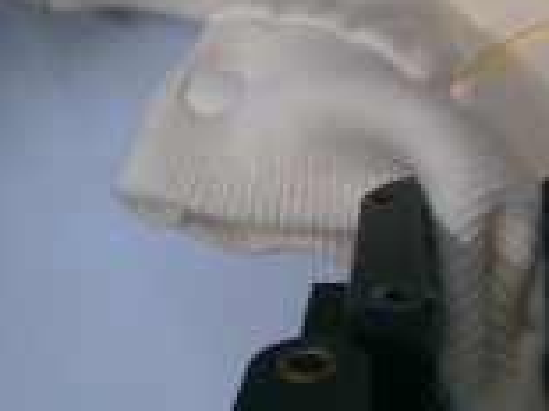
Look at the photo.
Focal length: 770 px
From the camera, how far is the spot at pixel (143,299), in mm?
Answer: About 192 millimeters from the camera.
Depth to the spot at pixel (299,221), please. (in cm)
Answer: 11.4 centimeters from the camera.
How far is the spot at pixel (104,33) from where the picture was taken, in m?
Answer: Close to 0.238 meters.
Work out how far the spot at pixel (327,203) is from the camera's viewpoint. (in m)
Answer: The depth is 0.114 meters.
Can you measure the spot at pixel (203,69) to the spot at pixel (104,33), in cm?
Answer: Around 10.2 centimeters, point to point.
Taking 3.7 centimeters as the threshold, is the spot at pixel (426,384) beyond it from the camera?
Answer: Yes.
